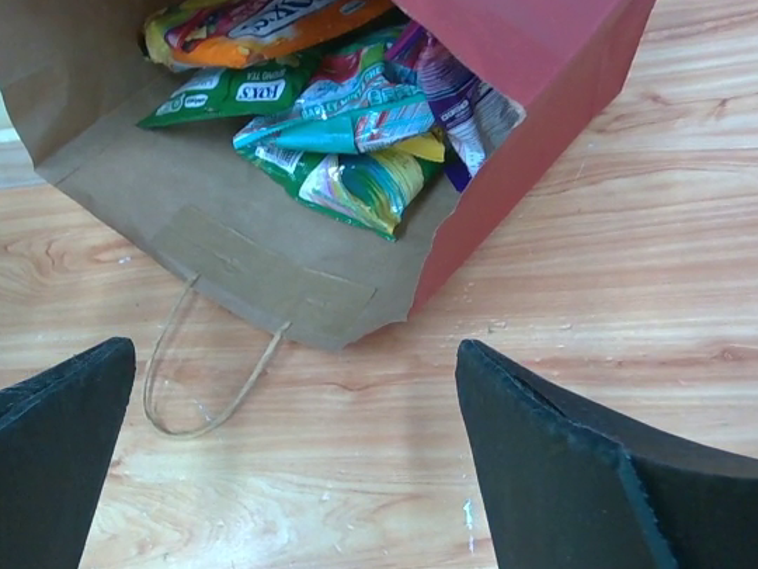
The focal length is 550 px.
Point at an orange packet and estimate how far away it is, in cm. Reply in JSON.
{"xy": [237, 24], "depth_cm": 34.9}
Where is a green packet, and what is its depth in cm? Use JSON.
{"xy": [261, 89], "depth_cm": 34.6}
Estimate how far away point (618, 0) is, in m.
0.20
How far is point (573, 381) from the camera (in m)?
0.30
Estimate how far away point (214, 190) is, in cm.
39.1
